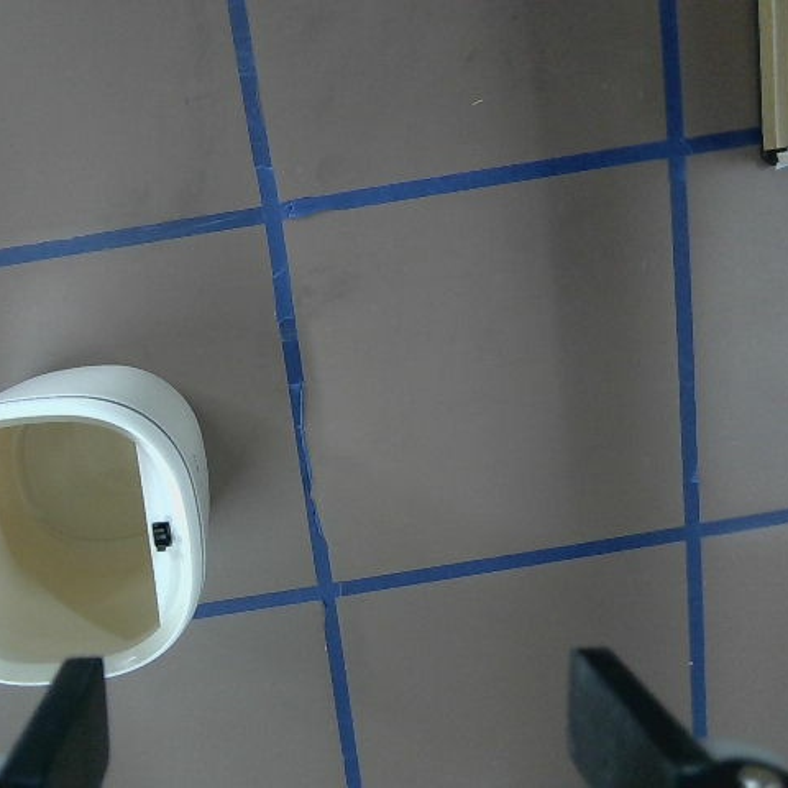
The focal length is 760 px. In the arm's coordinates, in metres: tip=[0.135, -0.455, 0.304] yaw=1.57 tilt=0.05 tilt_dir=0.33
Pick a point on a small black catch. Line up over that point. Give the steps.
Small black catch: pixel (161, 536)
Going straight down, the gripper lands at: (289, 419)
Gap right in the image ≈ -0.059 m
Gap up in the image ≈ -0.025 m
Image right, in the arm's axes = (cos(yaw), sin(yaw)) = (cos(1.57), sin(1.57)) = (0.001, 1.000)
Image up, in the arm's axes = (-sin(yaw), cos(yaw)) = (-1.000, 0.001)
Move = gap right · image right + gap up · image up = -0.059 · (0.001, 1.000) + (-0.025) · (-1.000, 0.001) = (0.025, -0.059) m
Target = tip + move = (0.135, -0.455) + (0.025, -0.059) = (0.160, -0.514) m
Length of the move = √(0.025² + (-0.059)²) = 0.064 m
Lined up to begin with (within 0.02 m)? 0.064 ≥ 0.02, so no
